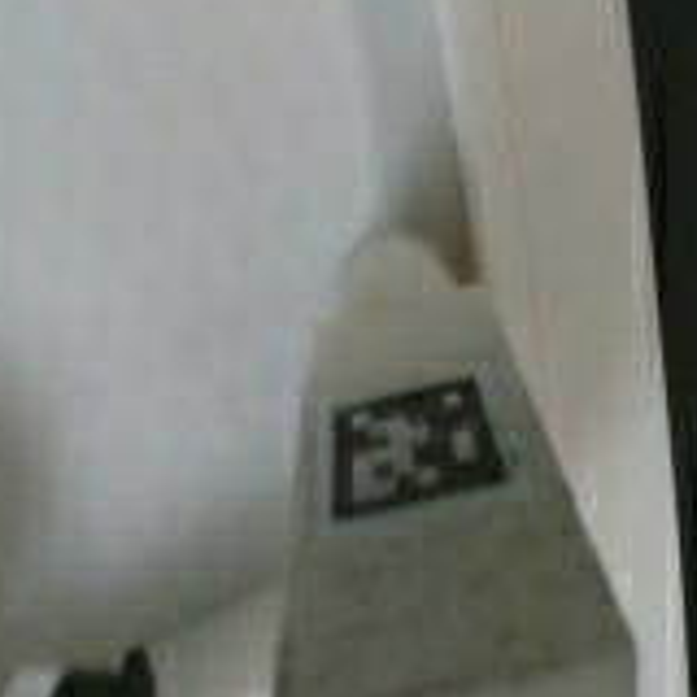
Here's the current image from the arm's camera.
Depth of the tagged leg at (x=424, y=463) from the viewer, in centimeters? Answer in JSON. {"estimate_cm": 8.7}
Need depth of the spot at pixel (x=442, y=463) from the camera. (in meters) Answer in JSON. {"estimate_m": 0.086}
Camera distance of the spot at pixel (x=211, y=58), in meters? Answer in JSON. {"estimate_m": 0.136}
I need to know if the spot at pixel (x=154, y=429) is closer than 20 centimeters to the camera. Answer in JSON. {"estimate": true}
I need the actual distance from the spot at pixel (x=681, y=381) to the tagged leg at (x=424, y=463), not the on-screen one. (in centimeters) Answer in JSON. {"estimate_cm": 9.1}
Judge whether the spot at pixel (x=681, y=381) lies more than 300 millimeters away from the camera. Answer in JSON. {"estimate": false}
